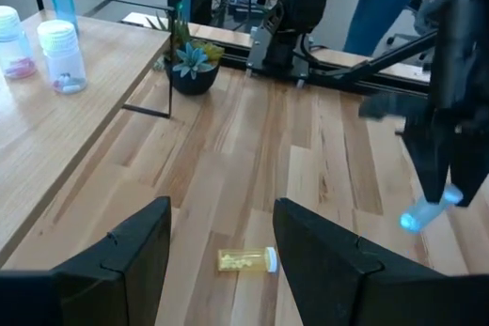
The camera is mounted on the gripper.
Should the photographer's focus distance for the white cap near (x=1, y=21) be set farther or nearer compared with that for the green plant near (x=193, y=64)? Nearer
In a left-right mirrored copy of the photo, which side of the pale yellow bottle near (x=251, y=259) is the white cap near (x=1, y=21) on, right or left? Right
Poking the white cap near (x=1, y=21) so it drifts toward the pale yellow bottle near (x=251, y=259): right or left side, as the camera sees it? Left
If y grows downward from the top of the photo, does the green plant have a smaller y than the pale yellow bottle near (x=251, y=259)? Yes
Comparing closeness to the camera, which of these claims is a mistake: the white cap near (x=1, y=21) is nearer or the green plant is nearer? The green plant is nearer
